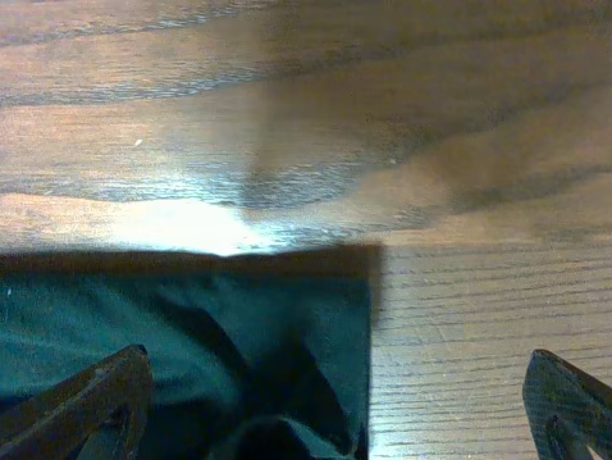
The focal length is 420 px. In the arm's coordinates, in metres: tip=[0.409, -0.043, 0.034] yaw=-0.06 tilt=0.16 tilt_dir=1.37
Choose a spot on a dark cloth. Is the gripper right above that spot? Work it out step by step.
Dark cloth: pixel (256, 341)
Where the gripper would land: (334, 298)
Offset right in the picture: about -0.027 m
Offset up in the picture: about -0.017 m
Picture right, in the arm's axes = (cos(yaw), sin(yaw)) = (cos(-0.06), sin(-0.06)) = (0.998, -0.060)
Picture up, in the arm's axes = (-sin(yaw), cos(yaw)) = (0.060, 0.998)
Move = offset right * picture right + offset up * picture up = -0.027 * (0.998, -0.060) + (-0.017) * (0.060, 0.998) = (-0.028, -0.015) m
New position = tip + move = (0.409, -0.043) + (-0.028, -0.015) = (0.381, -0.058) m
Length of the move = sqrt((-0.028)^2 + (-0.015)^2) = 0.032 m
Lined up (within 0.02 m)? 0.032 >= 0.02, so no
